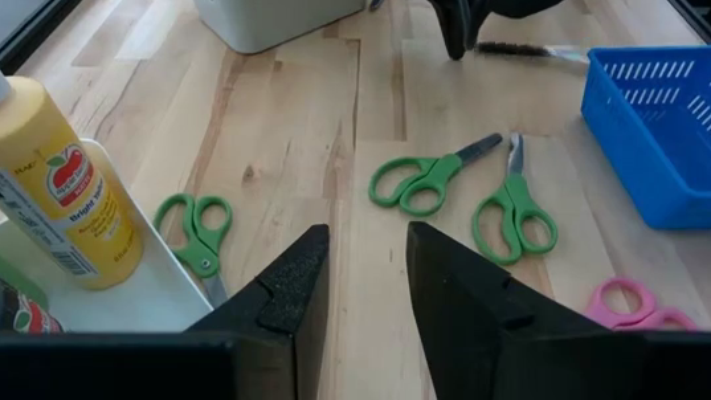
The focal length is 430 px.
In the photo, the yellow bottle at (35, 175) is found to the left of the gripper.
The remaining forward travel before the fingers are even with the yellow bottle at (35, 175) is 0.086 m.
